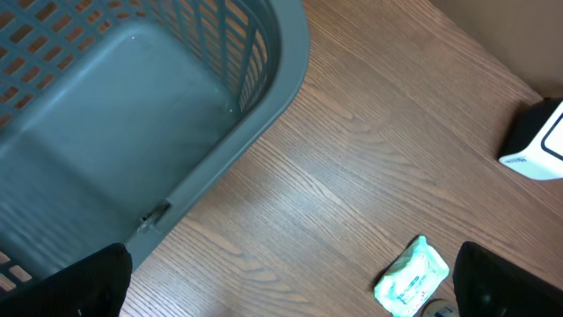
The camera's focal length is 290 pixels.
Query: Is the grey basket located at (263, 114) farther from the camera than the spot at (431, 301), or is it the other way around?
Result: Between the grey basket located at (263, 114) and the spot at (431, 301), the greater distance from the camera belongs to the spot at (431, 301).
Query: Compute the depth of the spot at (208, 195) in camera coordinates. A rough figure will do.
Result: The z-distance from the camera to the spot at (208, 195) is 444 millimeters.
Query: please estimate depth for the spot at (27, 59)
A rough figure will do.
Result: From where the picture was taken, the spot at (27, 59) is about 341 millimeters away.
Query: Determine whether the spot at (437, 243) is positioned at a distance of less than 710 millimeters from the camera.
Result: yes
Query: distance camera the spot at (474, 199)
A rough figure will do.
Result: The camera sees the spot at (474, 199) at a depth of 496 millimeters.
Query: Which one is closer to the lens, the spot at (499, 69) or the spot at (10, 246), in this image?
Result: Between the spot at (499, 69) and the spot at (10, 246), the one closer to the camera is the spot at (10, 246).
